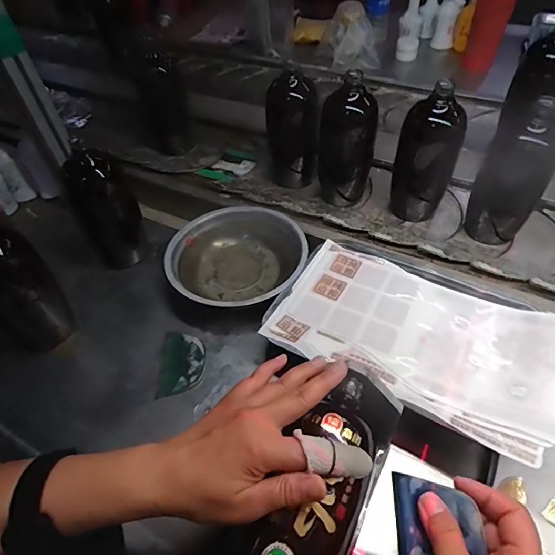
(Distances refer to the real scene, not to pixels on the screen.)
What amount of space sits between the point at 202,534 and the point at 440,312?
357 mm

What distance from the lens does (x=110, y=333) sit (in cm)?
59.5

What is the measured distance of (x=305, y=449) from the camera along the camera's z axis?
291 millimetres

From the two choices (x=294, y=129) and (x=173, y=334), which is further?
(x=294, y=129)

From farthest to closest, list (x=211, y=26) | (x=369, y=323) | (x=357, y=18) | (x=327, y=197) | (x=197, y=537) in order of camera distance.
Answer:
(x=211, y=26), (x=357, y=18), (x=327, y=197), (x=369, y=323), (x=197, y=537)

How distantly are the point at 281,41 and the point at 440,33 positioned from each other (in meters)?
0.45

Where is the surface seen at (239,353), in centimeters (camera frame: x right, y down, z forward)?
(-5.0, 10.2, 54.2)

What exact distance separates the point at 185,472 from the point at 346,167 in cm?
51.0

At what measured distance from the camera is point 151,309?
24.46 inches

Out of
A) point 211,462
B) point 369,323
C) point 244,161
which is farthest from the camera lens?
point 244,161

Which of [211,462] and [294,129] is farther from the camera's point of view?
[294,129]

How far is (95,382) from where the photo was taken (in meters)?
0.53

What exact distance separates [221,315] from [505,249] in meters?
0.43

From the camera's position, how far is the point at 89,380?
21.12 inches

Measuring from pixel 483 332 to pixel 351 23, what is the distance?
3.123 feet

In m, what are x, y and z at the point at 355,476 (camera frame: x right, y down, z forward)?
(0.059, 0.151, 0.308)

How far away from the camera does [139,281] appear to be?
0.64m

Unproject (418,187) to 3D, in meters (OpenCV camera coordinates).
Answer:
(0.215, -0.137, 0.623)

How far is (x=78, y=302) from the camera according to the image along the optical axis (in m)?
0.60

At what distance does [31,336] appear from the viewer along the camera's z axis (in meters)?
0.56

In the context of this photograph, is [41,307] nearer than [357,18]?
Yes

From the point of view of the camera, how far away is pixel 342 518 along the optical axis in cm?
30.5

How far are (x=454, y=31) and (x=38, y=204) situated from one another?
1.13 m
